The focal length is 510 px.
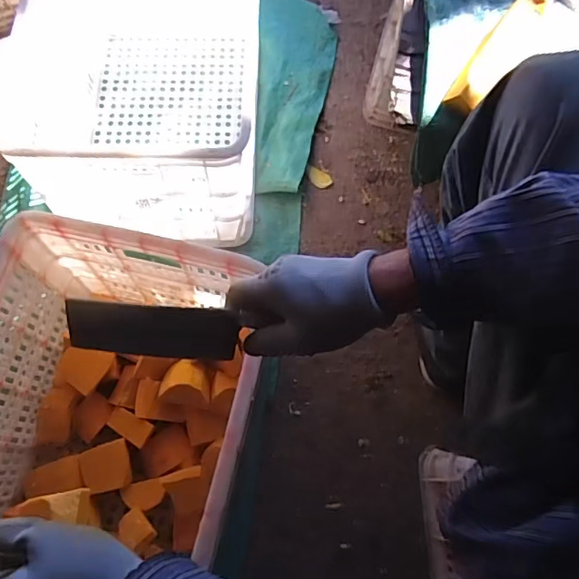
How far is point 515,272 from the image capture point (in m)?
0.37

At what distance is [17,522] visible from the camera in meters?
0.37

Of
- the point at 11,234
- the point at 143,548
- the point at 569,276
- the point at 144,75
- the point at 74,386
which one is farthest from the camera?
the point at 144,75

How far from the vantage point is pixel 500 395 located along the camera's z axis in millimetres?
417

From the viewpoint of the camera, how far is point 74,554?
352mm

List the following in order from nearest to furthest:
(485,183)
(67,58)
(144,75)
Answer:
(485,183), (67,58), (144,75)

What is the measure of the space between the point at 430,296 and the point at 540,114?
199mm

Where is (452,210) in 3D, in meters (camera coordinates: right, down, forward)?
(0.178, -0.085, 0.587)

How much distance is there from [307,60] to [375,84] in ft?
0.55

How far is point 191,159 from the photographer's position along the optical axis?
2.241 feet

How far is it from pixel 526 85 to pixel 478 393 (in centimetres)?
27.6

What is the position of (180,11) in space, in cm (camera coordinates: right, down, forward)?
(-22.7, -56.7, 105.3)

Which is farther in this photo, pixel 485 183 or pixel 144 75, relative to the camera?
pixel 144 75

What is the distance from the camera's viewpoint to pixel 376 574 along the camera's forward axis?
0.76m

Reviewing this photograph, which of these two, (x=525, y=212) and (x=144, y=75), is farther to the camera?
(x=144, y=75)

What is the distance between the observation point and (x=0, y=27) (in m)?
1.11

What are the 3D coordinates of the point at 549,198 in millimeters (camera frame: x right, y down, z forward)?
(172, -60, 359)

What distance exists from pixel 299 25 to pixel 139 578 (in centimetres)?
109.2

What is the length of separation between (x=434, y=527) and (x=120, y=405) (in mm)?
521

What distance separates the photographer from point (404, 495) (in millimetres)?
815

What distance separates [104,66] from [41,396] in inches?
26.66

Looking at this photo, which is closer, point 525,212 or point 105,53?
point 525,212

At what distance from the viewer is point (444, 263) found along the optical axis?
0.38m
